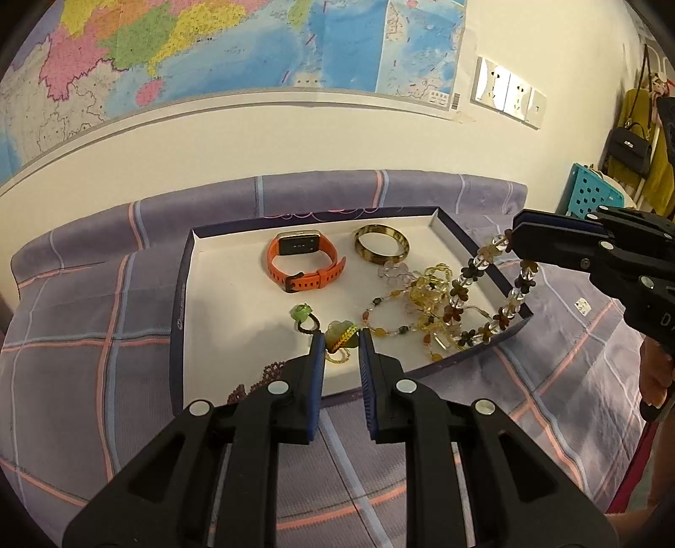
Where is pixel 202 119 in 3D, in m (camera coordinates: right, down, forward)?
(-0.156, -0.174, 0.227)

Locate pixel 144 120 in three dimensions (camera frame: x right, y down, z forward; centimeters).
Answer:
(-22.3, -17.3, 19.4)

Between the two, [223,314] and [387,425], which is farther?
[223,314]

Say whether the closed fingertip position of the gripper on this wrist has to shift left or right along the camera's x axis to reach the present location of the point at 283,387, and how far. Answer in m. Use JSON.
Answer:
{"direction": "left", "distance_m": 0.018}

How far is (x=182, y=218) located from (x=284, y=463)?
282 millimetres

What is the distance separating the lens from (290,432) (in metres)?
0.065

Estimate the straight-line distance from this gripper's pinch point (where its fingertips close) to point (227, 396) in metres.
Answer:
0.093

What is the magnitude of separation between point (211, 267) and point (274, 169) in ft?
0.497

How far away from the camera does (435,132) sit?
34.3cm

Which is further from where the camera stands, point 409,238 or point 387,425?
point 409,238

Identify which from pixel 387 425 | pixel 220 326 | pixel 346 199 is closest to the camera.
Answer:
pixel 387 425

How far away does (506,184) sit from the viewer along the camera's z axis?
45.2 cm

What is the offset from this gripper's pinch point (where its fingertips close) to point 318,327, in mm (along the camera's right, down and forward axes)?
(-17, 8, 69)

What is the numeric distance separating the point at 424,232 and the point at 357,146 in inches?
5.78

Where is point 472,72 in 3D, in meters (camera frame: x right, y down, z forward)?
(0.209, -0.316, 0.278)

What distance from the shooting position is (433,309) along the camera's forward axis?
211mm

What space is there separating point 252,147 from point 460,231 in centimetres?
27.0

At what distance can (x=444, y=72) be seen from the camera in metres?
0.272

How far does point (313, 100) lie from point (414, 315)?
264mm

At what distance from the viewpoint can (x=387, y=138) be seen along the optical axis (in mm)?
327

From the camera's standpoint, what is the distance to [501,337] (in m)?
0.191

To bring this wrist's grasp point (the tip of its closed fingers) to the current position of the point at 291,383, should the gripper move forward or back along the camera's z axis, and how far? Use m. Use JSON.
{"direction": "back", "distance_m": 0.048}

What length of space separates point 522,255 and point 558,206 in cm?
88.4

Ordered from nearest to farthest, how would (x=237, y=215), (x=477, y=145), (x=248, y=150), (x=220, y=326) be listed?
1. (x=220, y=326)
2. (x=248, y=150)
3. (x=237, y=215)
4. (x=477, y=145)

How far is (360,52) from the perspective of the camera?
23.0 cm

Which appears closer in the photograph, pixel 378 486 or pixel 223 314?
pixel 378 486

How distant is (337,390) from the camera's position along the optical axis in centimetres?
16.6
